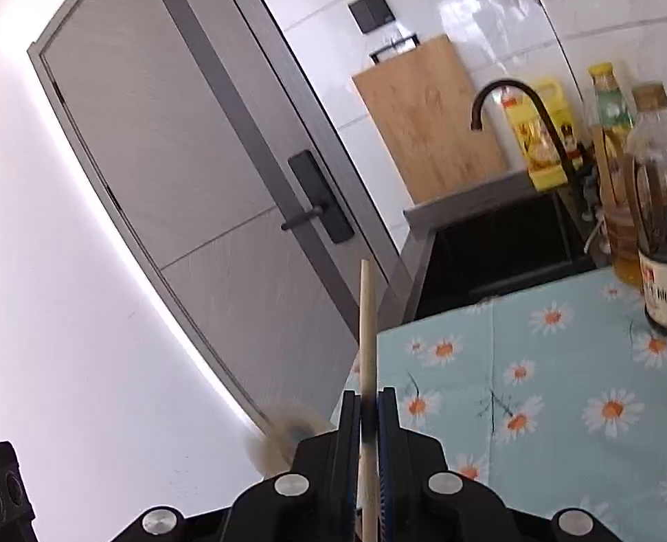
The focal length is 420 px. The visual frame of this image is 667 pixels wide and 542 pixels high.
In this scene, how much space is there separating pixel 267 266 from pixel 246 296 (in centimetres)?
16.1

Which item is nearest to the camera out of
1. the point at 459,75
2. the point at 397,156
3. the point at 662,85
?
the point at 662,85

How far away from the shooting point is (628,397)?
31.8cm

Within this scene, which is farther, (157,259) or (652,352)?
(157,259)

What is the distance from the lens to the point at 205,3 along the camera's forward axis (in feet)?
3.21

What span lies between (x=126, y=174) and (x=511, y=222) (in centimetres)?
123.9

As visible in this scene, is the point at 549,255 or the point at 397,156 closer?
the point at 549,255

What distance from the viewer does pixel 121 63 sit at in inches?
44.89

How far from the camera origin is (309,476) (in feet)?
0.27

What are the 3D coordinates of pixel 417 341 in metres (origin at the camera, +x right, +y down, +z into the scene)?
(0.124, 0.104, 0.610)

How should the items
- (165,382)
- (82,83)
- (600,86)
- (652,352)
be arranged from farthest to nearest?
1. (165,382)
2. (82,83)
3. (600,86)
4. (652,352)

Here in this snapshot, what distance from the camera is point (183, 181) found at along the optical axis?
50.84 inches

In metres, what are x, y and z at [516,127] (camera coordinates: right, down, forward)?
(0.407, -0.333, 0.855)

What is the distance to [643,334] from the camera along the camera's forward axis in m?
0.37

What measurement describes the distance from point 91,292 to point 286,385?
82.3 cm

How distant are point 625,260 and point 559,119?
0.48m

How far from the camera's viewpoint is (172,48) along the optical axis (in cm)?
107.4

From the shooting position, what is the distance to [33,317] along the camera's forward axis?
3.747 feet

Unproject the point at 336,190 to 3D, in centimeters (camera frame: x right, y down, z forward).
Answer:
(0.6, -22.1, 114.7)

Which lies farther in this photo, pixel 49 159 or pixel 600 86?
pixel 49 159

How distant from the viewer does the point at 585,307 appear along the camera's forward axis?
46.8 cm

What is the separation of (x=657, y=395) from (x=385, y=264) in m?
0.93

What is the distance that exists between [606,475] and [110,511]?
1.49m
